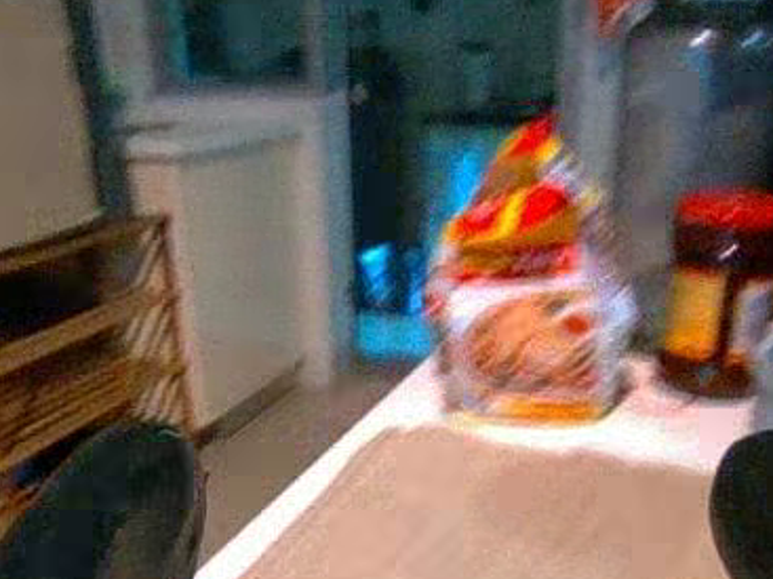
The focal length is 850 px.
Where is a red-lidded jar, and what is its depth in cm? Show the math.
Pixel: (729, 238)
Opposite edges: (695, 393), (743, 190)
Apparent size = √((743 - 695)² + (393 - 190)²) = 209 px
Physical size ≈ 11.1 cm
Depth = focal length × physical size / apparent size = 850 × 11.1 / 209 = 45.1 cm
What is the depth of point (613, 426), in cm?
43.9
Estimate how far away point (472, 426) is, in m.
0.44
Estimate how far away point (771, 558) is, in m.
0.09
